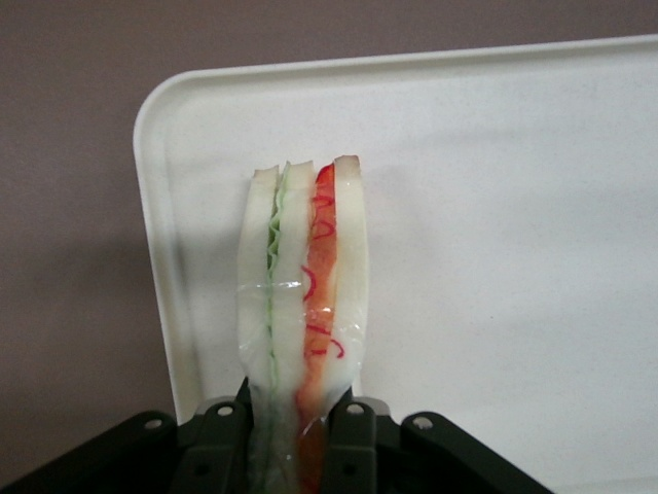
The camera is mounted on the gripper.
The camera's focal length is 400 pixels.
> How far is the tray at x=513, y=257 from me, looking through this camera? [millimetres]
218 mm
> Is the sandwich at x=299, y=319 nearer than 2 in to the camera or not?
no
